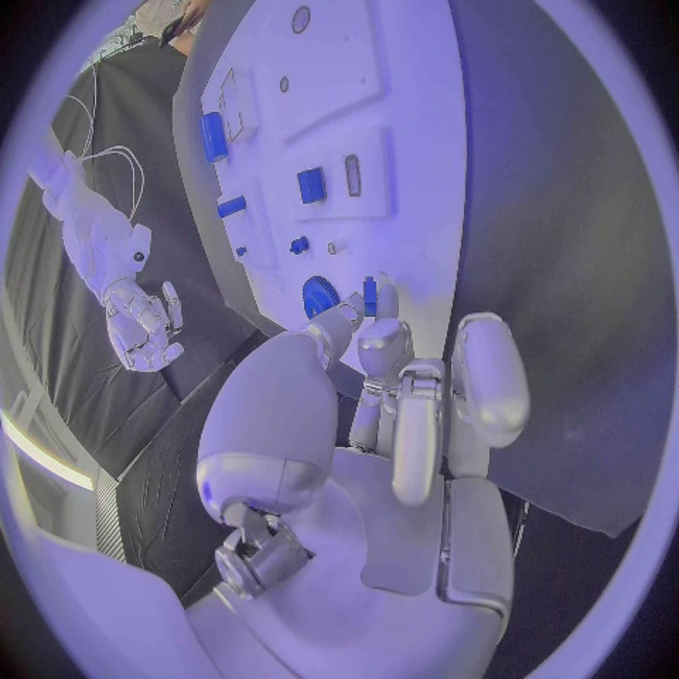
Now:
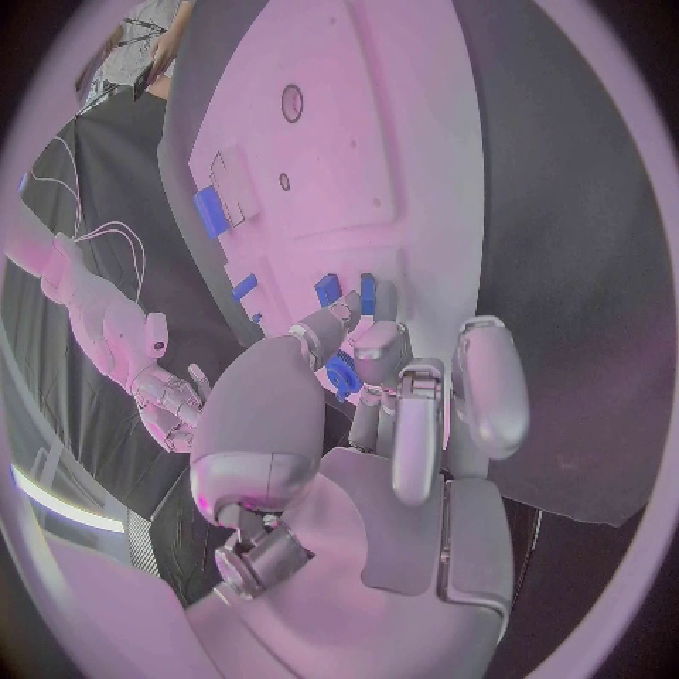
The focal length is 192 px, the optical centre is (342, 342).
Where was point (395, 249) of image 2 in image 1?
[379, 126]
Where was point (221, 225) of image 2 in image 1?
[220, 148]
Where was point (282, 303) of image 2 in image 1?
[266, 227]
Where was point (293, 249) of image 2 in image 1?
[283, 157]
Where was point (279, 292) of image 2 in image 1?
[265, 214]
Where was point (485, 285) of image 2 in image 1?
[473, 159]
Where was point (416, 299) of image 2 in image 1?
[400, 182]
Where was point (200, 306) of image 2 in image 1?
[192, 266]
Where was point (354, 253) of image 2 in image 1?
[339, 141]
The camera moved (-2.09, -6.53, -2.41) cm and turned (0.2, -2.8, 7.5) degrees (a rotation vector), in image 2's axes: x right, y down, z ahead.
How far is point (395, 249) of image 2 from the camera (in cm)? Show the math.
In image 1: (379, 126)
Lens distortion: too large to triangulate
Estimated depth ≈ 11.6 cm
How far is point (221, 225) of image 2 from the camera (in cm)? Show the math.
In image 1: (220, 148)
Lens distortion: too large to triangulate
Estimated depth ≈ 22.6 cm
